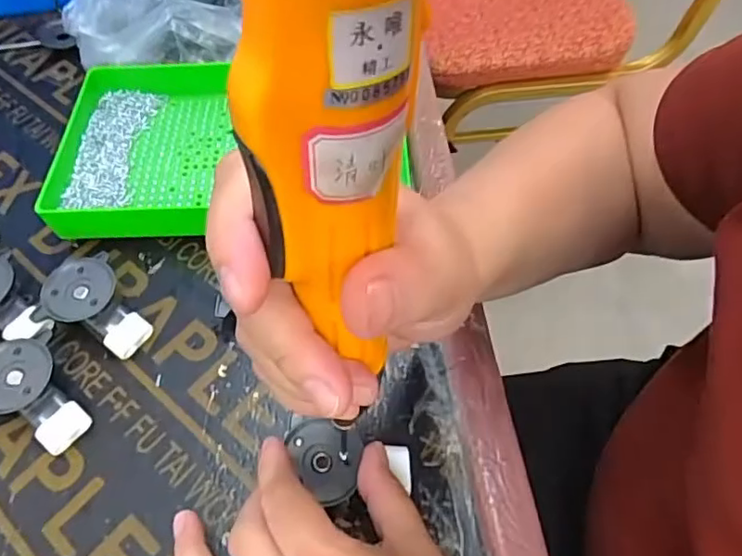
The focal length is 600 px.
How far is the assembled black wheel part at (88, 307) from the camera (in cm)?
37.0
